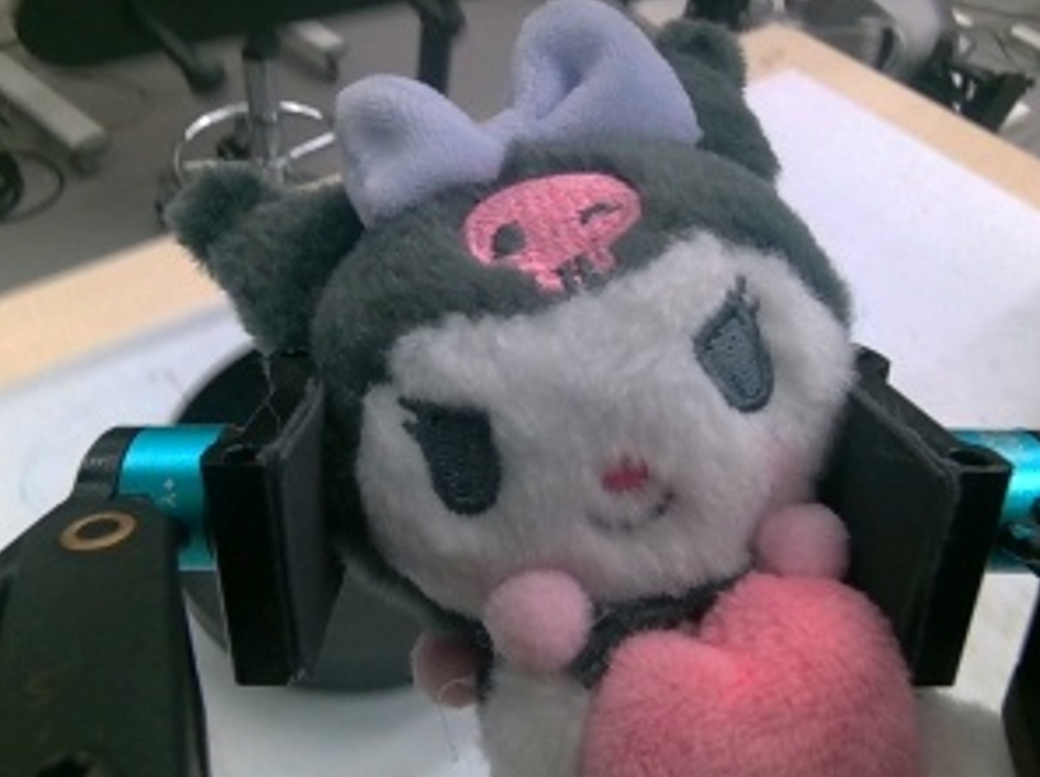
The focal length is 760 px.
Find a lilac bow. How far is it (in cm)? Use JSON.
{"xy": [597, 89], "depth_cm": 9.5}
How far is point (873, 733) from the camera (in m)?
0.065
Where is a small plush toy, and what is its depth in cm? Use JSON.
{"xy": [555, 292], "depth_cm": 8.0}
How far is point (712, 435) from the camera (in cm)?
7.8
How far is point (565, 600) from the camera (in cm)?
7.7
